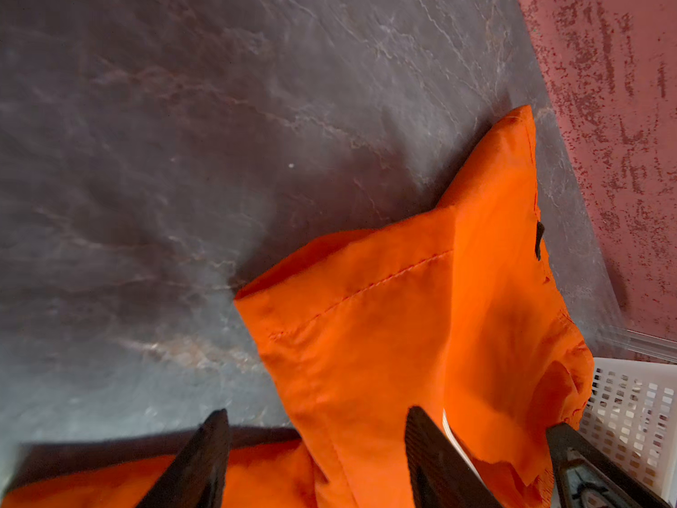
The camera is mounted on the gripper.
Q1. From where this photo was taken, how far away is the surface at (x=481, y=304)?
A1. It's roughly 26 cm from the lens.

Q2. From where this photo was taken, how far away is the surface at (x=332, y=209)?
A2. It's roughly 15 cm from the lens.

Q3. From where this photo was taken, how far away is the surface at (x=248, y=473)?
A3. It's roughly 13 cm from the lens.

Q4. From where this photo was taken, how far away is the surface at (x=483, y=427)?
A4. It's roughly 28 cm from the lens.

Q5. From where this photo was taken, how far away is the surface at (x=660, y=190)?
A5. It's roughly 38 cm from the lens.

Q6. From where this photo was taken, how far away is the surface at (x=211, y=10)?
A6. It's roughly 11 cm from the lens.

